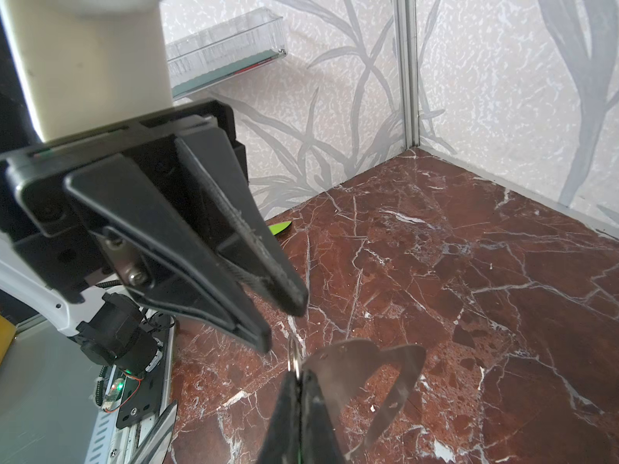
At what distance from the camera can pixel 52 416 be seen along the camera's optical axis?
44.8cm

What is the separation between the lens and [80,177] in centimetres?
8.2

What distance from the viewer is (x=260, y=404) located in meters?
0.368

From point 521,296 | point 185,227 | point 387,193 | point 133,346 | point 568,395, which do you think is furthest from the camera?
point 387,193

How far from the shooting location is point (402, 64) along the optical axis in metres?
0.673

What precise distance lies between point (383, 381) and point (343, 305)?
12.7 cm

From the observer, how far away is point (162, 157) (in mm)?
106

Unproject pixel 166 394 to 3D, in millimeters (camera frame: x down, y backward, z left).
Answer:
(251, -416, 237)

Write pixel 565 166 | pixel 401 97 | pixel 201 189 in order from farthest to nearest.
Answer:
pixel 401 97 → pixel 565 166 → pixel 201 189

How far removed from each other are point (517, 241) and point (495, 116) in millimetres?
253

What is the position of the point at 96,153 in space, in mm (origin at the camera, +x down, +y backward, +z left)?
(-27, -91, 77)

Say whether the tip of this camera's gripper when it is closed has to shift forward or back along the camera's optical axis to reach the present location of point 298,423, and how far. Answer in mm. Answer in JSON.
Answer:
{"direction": "back", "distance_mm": 24}

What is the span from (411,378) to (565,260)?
28.0 cm

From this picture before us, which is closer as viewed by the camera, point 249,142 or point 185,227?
point 185,227

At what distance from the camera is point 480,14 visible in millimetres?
485

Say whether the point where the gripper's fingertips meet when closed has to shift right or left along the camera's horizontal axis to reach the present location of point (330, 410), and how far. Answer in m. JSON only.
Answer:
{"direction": "right", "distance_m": 0.031}

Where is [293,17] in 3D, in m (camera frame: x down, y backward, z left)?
(-0.432, -0.563, 0.035)

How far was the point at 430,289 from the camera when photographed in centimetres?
42.3

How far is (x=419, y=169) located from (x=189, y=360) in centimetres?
63.6

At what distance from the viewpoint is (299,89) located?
0.637 metres

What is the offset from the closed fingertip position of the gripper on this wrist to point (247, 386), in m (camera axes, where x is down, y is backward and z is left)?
(0.169, -0.298, 0.089)

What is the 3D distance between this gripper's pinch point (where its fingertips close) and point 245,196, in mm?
67

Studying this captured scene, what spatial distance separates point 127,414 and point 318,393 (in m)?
0.495

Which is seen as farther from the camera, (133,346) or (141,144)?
(133,346)

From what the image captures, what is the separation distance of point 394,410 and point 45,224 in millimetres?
366

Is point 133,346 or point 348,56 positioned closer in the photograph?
point 133,346

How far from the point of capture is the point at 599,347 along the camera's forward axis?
31.3 cm
